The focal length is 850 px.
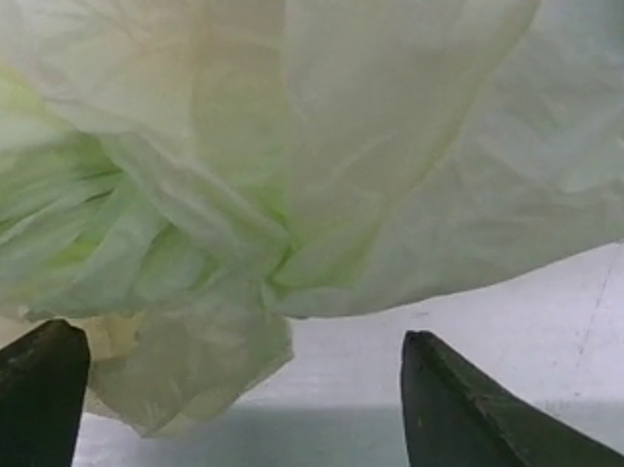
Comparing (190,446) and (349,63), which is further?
(190,446)

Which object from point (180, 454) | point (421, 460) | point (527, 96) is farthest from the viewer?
point (180, 454)

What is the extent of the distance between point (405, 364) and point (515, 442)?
5.1 centimetres

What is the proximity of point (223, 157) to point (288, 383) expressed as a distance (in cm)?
15.7

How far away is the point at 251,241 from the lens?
12.9cm

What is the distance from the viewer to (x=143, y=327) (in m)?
0.144

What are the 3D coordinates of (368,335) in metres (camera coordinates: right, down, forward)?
(0.018, 0.033, 0.271)

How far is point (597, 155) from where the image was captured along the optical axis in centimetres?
8.4

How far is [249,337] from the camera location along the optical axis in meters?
0.142

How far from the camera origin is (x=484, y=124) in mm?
86

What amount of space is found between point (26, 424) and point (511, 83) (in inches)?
2.99

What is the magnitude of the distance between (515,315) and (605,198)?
0.650 feet

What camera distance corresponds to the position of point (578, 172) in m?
0.085

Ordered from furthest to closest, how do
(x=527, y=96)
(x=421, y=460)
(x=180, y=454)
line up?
(x=180, y=454), (x=421, y=460), (x=527, y=96)

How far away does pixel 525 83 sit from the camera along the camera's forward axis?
8.3 cm

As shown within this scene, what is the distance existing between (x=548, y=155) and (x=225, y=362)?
7.7 cm

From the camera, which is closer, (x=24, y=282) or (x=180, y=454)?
(x=24, y=282)

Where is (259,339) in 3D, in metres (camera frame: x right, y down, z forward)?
(-0.009, 0.018, 0.141)

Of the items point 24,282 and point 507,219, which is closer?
point 507,219

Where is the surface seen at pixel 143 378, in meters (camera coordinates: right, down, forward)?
(-0.030, 0.026, 0.150)

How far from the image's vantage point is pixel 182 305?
0.140 m

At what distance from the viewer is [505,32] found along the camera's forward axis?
84 millimetres

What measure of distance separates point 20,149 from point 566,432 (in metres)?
0.086
